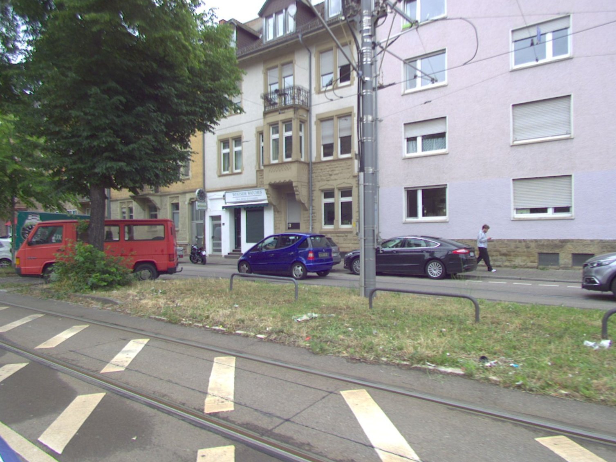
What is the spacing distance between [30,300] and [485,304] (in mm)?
10368

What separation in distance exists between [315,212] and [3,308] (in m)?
14.8

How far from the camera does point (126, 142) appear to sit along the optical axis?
35.9 ft

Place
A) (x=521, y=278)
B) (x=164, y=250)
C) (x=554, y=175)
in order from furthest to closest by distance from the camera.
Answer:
1. (x=554, y=175)
2. (x=521, y=278)
3. (x=164, y=250)

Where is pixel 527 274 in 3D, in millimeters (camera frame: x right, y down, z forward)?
(7679, 1496, 14293)

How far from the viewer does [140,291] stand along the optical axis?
964cm

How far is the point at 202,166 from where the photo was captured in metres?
26.9

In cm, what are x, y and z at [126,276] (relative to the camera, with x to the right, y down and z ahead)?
(-469, 113, 1051)

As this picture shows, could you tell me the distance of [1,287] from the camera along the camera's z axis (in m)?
12.4

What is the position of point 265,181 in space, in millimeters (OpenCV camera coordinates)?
(-2296, -2615, 22263)

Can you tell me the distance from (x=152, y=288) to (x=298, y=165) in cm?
1260

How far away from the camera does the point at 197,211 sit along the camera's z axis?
2756cm

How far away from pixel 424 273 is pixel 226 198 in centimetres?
1524

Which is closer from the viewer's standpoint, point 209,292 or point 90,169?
point 209,292

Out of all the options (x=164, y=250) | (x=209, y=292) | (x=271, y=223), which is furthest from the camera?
(x=271, y=223)

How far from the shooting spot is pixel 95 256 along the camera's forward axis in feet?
33.1

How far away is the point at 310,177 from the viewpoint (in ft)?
71.0

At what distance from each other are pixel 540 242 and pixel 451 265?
4.79 metres

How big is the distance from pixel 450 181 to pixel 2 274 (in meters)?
18.6

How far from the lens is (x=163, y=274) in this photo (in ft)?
43.2

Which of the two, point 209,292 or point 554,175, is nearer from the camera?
point 209,292

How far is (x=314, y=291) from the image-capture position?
958 centimetres
